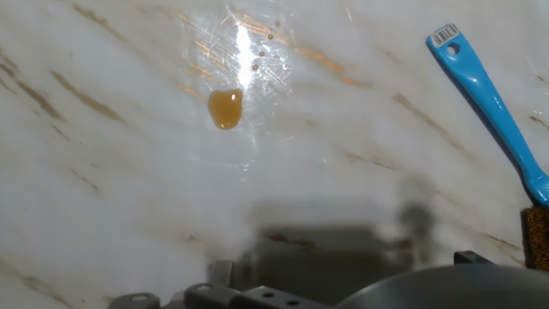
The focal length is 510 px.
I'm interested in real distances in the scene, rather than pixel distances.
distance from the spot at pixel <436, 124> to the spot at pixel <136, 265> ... 28 cm
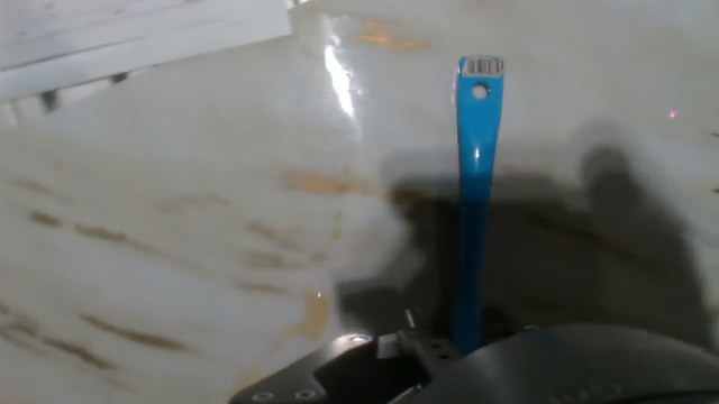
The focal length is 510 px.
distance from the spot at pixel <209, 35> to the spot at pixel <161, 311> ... 17 cm
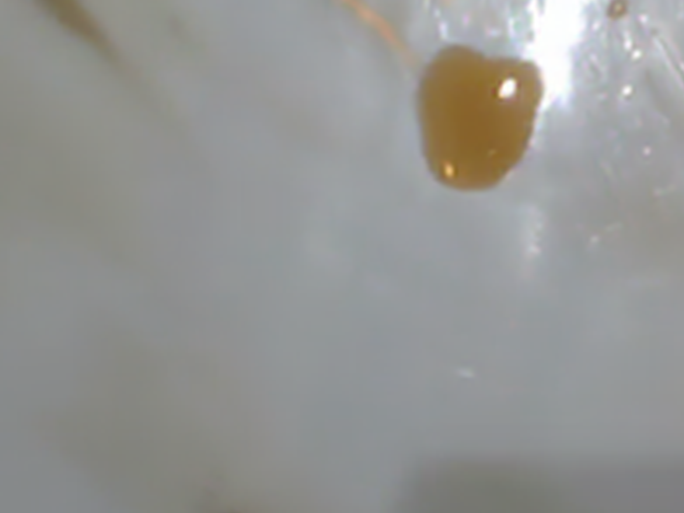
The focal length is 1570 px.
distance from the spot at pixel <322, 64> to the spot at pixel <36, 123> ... 7 cm
